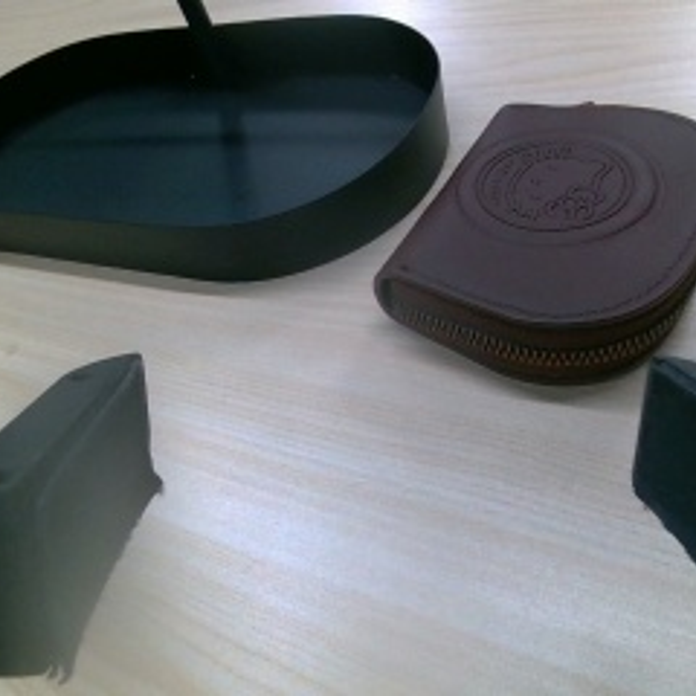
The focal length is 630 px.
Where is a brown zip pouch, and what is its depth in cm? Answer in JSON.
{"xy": [537, 274], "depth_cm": 18.0}
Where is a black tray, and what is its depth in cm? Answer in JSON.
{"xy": [198, 152], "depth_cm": 32.1}
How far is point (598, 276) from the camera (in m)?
0.173
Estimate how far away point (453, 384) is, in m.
0.195
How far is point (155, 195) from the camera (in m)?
0.305
